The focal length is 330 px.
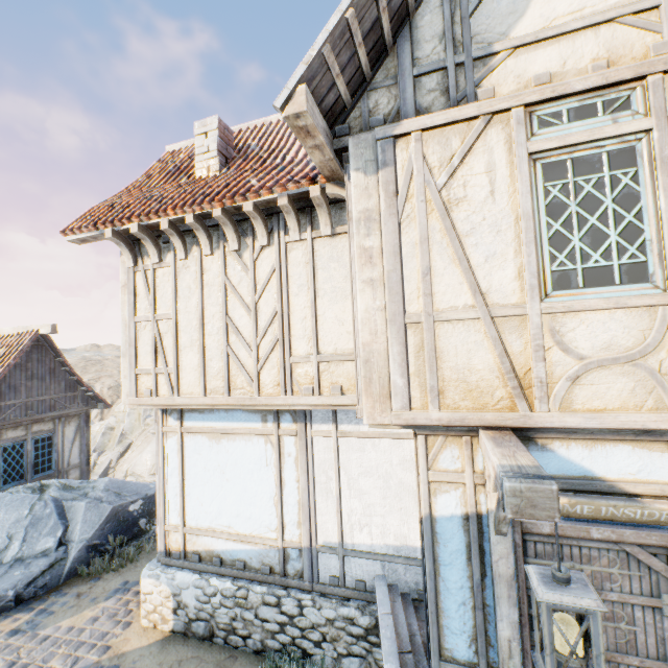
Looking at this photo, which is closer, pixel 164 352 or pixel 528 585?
pixel 528 585

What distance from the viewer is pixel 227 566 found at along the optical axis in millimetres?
5793

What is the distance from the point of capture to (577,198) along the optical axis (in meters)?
2.89

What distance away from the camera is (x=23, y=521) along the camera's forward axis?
7922mm

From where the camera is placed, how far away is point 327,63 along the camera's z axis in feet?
10.2

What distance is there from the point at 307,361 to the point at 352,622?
12.7 ft

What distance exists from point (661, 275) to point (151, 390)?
6604 mm

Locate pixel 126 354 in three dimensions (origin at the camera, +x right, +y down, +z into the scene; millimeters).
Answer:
(-3686, 362, 5941)

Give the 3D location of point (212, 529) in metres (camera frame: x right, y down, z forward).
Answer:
(-2.15, 3.46, 5.91)

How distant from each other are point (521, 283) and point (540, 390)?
0.96 m

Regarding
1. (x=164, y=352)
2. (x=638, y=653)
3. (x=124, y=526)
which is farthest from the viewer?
(x=124, y=526)

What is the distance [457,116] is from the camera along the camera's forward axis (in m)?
3.17

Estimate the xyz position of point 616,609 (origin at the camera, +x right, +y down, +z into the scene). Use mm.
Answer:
(2381, 2319, 2816)

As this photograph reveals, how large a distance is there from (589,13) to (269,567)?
801 centimetres

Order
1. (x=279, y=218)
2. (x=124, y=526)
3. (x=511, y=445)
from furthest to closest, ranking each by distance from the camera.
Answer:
(x=124, y=526)
(x=279, y=218)
(x=511, y=445)

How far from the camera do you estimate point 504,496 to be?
1.89 m

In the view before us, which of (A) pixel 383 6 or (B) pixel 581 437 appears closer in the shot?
(B) pixel 581 437

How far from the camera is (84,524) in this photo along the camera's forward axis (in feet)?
26.5

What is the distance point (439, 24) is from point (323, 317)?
11.6ft

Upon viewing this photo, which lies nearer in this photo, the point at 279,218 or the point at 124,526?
the point at 279,218

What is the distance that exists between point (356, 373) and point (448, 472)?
134 centimetres

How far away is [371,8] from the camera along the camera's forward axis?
10.2ft

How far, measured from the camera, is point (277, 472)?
5.53 m
